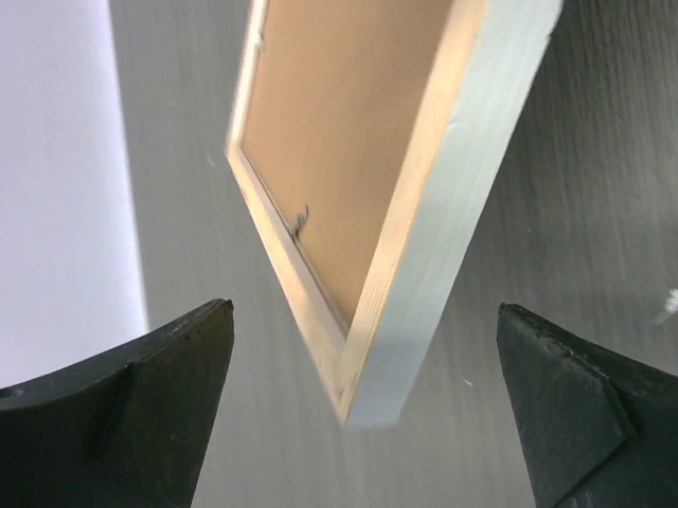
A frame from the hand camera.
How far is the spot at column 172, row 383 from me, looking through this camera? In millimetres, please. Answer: Seen from the camera, the spot at column 172, row 383 lies at a depth of 106 mm.
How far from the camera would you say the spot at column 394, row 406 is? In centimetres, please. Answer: The spot at column 394, row 406 sits 15.9 cm from the camera.
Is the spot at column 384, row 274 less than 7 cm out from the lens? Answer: no
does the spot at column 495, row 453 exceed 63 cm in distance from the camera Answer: no
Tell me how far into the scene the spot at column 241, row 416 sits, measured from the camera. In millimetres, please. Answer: The camera is separated from the spot at column 241, row 416 by 475 mm.
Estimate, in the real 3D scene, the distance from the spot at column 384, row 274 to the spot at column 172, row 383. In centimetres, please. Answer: The 3D distance between the spot at column 384, row 274 and the spot at column 172, row 383 comes to 6.4 cm.
